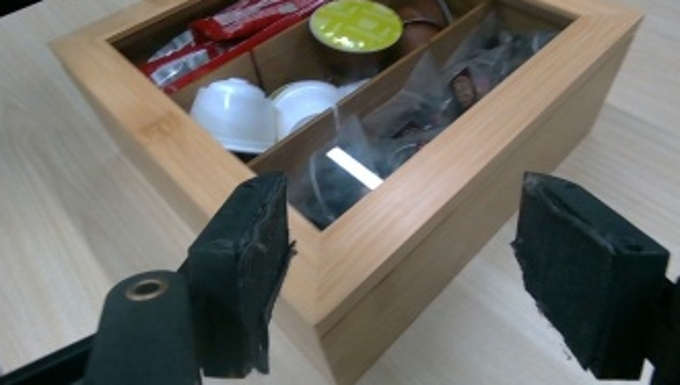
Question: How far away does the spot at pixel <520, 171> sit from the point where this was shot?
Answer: 21.0 cm

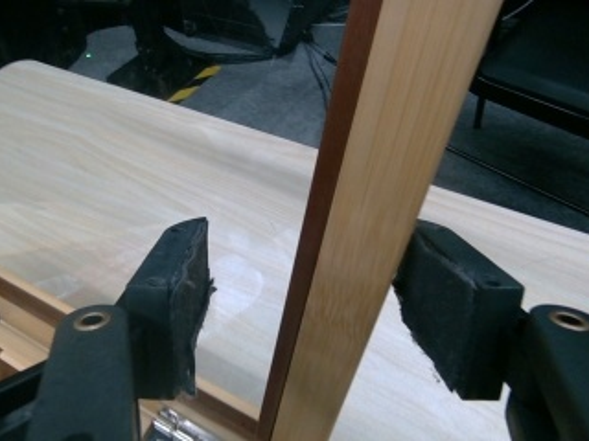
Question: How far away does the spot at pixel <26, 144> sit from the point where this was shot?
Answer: 37.2 cm

